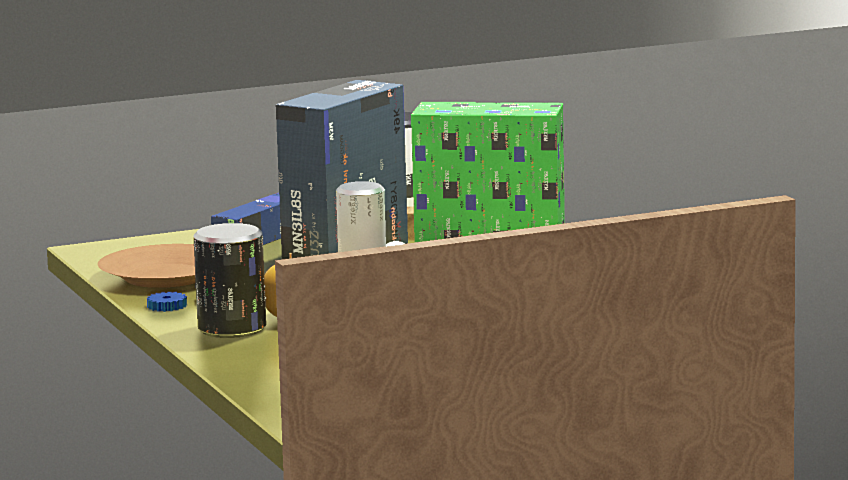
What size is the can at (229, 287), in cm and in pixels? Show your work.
True size ≈ 12.3 cm
Endpoints: (227, 223), (232, 337)
Size in the image = √((232 − 227)² + (337 − 223)²) = 114 px
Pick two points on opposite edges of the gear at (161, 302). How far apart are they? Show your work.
True size ≈ 4.3 cm
Endpoints: (147, 302), (186, 302)
Size in the image = 186 − 147 = 39 px
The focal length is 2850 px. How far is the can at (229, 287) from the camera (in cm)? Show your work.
Distance = focal length × true size / size in the image = 2850 × 12.3 / 114 = 307.5 cm
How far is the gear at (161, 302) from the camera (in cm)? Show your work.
Distance = focal length × true size / size in the image = 2850 × 4.3 / 39 = 314.2 cm
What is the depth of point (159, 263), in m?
3.338
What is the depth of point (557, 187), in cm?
309.4
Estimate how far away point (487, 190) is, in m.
3.106
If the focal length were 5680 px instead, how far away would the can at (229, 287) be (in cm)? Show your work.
Distance = focal length × true size / size in the image = 5680 × 12.3 / 114 = 612.8 cm
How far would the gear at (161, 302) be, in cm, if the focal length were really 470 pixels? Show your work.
Distance = focal length × true size / size in the image = 470 × 4.3 / 39 = 51.8 cm
